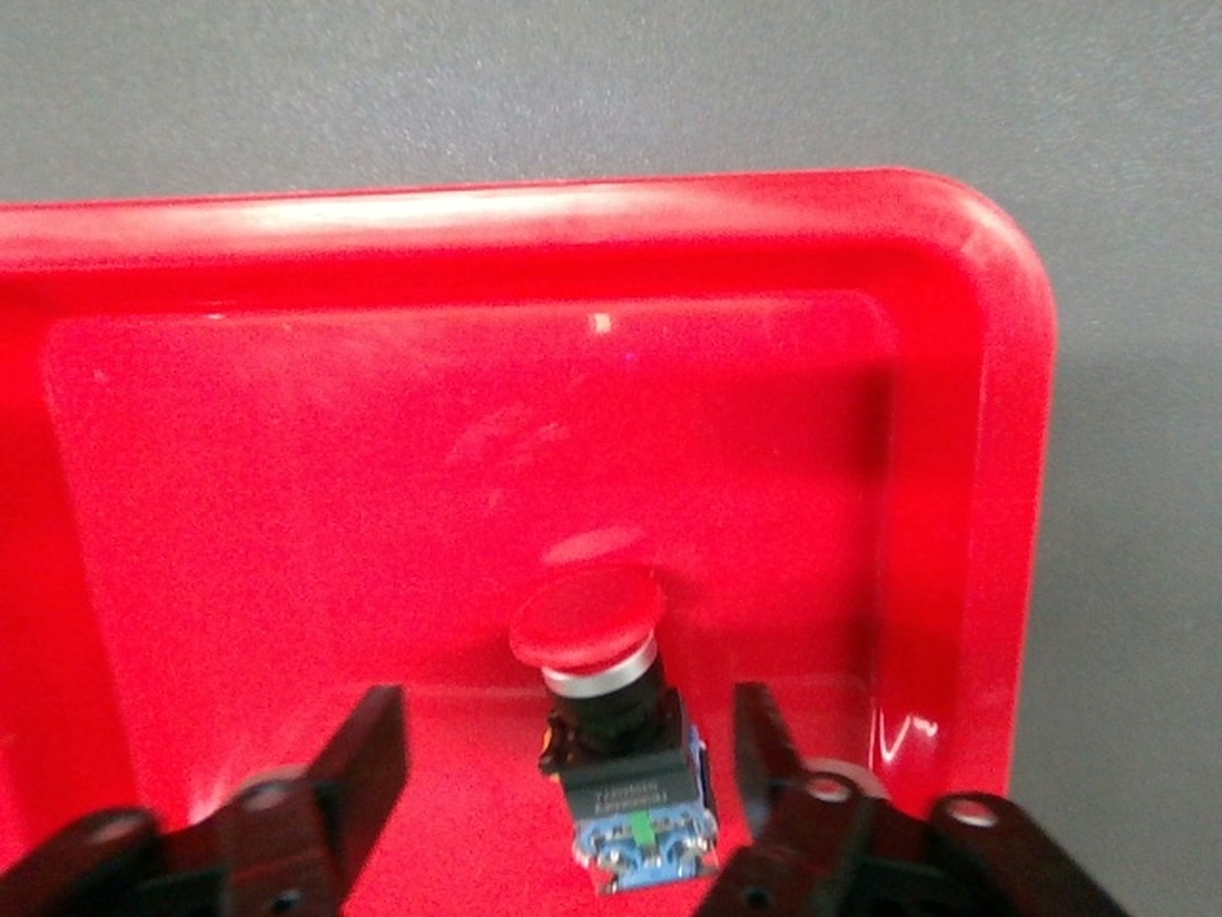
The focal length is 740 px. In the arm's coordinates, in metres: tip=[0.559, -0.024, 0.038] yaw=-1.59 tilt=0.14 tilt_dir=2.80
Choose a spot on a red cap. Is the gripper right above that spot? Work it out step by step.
Red cap: at (587, 616)
Where the gripper would land: (574, 723)
Offset right in the image ≈ 0.003 m
Offset up in the image ≈ 0.023 m
Image right, in the arm's axes = (cos(yaw), sin(yaw)) = (cos(-1.59), sin(-1.59)) = (-0.019, -1.000)
Image up, in the arm's axes = (-sin(yaw), cos(yaw)) = (1.000, -0.019)
Move = offset right × image right + offset up × image up = 0.003 × (-0.019, -1.000) + 0.023 × (1.000, -0.019) = (0.023, -0.003) m
Target = tip + move = (0.559, -0.024) + (0.023, -0.003) = (0.582, -0.027) m
Length of the move = √(0.023² + (-0.003)²) = 0.023 m
Lined up (within 0.02 m)? 0.023 ≥ 0.02, so no
